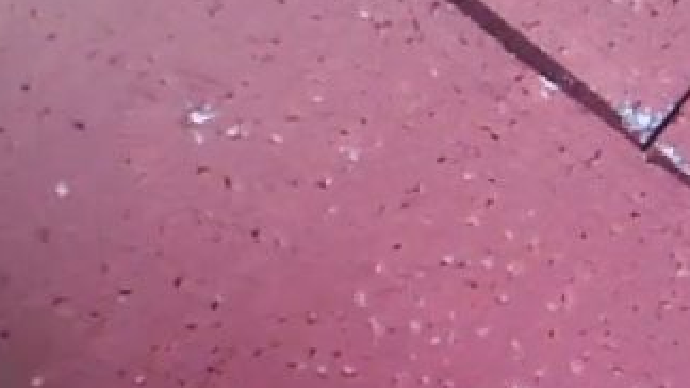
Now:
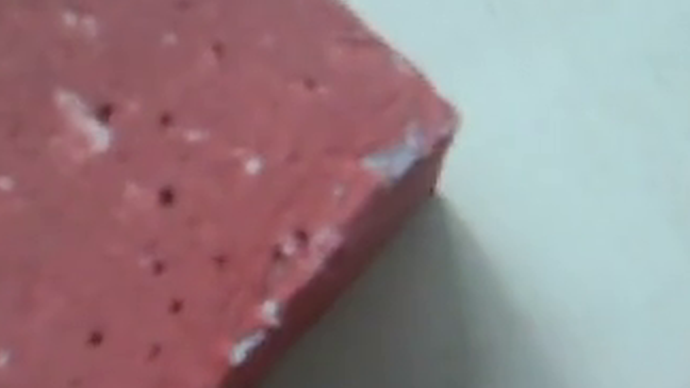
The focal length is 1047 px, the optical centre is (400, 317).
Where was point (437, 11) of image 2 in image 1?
out of view
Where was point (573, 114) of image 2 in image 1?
out of view
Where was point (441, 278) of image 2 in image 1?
out of view
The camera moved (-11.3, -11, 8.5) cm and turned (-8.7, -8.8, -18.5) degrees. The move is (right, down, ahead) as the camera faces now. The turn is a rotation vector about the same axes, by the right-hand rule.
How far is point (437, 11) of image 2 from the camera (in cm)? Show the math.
In image 1: out of view, so can't triangulate
Estimated depth: about 14.8 cm
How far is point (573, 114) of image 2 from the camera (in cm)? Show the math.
In image 1: out of view, so can't triangulate
Estimated depth: about 14.7 cm
